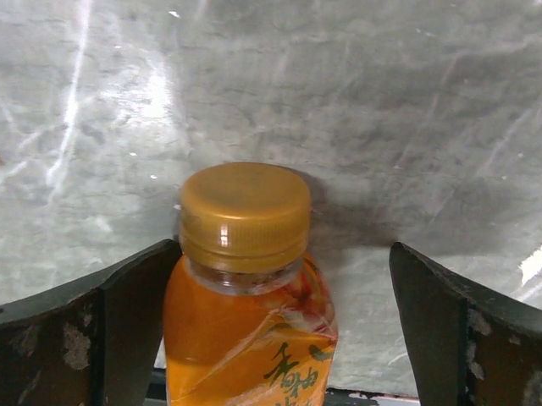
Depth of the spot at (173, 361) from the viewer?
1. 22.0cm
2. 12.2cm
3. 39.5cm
2.
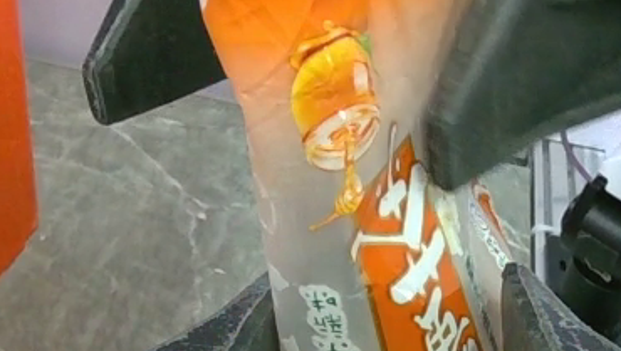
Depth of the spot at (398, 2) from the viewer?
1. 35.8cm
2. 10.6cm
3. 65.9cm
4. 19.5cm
2.
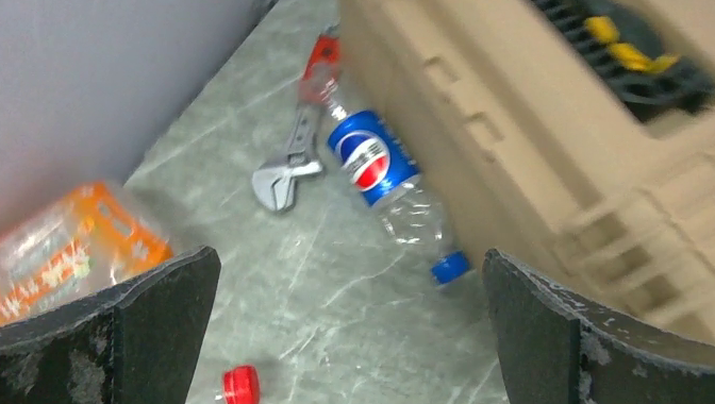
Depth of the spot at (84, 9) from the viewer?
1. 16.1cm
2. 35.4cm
2.
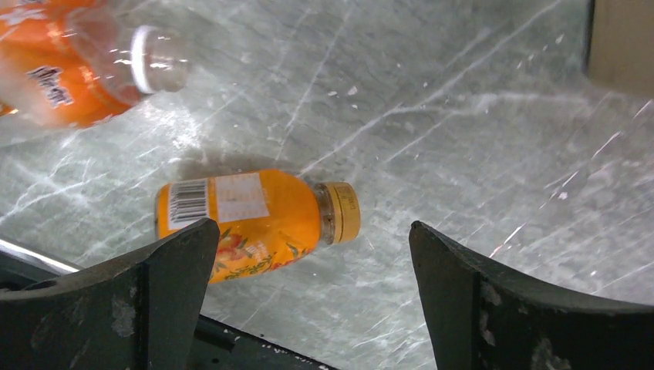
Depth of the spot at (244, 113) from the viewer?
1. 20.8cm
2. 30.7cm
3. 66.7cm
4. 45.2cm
1.
